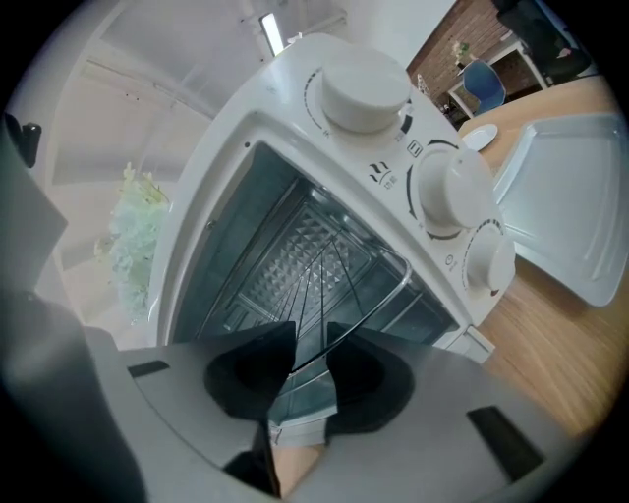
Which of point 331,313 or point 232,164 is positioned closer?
point 232,164

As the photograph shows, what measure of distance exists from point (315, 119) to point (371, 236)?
0.232ft

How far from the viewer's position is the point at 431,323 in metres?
0.119

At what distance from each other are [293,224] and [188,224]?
0.819 feet

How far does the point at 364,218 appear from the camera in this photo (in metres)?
0.072

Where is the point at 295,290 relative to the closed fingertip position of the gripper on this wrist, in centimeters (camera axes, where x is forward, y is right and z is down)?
(24.8, -3.5, 4.9)

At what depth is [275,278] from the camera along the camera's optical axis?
348mm

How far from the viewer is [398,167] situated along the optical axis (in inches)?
2.25

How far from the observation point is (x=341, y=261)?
332mm

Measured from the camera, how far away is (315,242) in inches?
12.76

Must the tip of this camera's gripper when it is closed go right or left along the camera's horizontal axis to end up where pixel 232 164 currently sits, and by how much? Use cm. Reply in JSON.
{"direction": "left", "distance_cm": 3.5}

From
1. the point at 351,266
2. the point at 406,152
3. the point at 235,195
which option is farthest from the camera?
the point at 351,266

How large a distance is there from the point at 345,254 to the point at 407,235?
262 mm

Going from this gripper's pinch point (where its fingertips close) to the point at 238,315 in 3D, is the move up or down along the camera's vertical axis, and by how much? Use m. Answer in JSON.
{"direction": "down", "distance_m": 0.108}

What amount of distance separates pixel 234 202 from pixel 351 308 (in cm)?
31.4

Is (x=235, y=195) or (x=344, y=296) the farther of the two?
(x=344, y=296)

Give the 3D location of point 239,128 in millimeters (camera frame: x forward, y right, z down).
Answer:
(56, -36, -59)

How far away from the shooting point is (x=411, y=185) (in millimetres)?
59

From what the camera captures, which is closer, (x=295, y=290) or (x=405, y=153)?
(x=405, y=153)

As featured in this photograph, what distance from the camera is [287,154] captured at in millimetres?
65

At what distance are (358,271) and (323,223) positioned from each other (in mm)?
136

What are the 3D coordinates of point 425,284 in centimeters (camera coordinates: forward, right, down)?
(8.5, 7.6, 2.4)

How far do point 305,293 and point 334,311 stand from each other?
8.7cm

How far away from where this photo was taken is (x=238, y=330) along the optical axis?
0.284 metres

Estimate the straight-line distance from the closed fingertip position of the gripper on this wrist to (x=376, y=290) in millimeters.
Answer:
220

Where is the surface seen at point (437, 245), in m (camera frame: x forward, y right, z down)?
(0.066, 0.067, -0.002)

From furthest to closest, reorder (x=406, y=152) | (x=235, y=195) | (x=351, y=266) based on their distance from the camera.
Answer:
(x=351, y=266)
(x=235, y=195)
(x=406, y=152)
